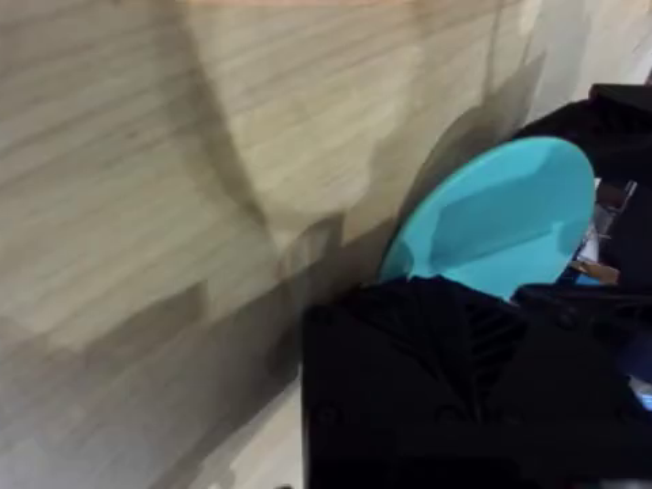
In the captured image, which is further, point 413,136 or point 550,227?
point 550,227

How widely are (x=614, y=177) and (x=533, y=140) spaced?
0.098 meters

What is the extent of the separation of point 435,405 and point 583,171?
0.416 feet

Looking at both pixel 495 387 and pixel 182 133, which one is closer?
pixel 182 133

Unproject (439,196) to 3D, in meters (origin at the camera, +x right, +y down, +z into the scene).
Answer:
(0.043, -0.018, 0.193)

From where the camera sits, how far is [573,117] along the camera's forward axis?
25.5cm

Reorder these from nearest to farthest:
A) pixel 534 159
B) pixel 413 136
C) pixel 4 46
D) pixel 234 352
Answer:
pixel 4 46
pixel 234 352
pixel 413 136
pixel 534 159

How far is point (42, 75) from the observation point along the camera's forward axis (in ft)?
0.208

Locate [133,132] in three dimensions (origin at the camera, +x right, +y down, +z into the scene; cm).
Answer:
(-3.1, -1.8, 7.9)

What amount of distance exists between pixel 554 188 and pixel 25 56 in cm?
19.6

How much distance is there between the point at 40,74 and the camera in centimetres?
6.3

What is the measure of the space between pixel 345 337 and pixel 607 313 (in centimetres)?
11.4

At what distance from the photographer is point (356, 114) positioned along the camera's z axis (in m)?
0.135

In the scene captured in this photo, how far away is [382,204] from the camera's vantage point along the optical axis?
175mm

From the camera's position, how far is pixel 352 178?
0.148 meters

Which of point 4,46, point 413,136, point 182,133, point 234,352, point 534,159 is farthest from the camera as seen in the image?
point 534,159

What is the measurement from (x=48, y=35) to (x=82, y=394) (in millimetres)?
65

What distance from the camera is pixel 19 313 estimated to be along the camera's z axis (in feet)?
0.244

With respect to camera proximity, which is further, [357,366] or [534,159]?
[534,159]

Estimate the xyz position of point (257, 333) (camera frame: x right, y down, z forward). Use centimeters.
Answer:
(-2.0, 2.5, 13.9)

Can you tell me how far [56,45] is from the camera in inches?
2.50

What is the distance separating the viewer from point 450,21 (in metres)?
0.159

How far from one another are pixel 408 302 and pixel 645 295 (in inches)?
3.60
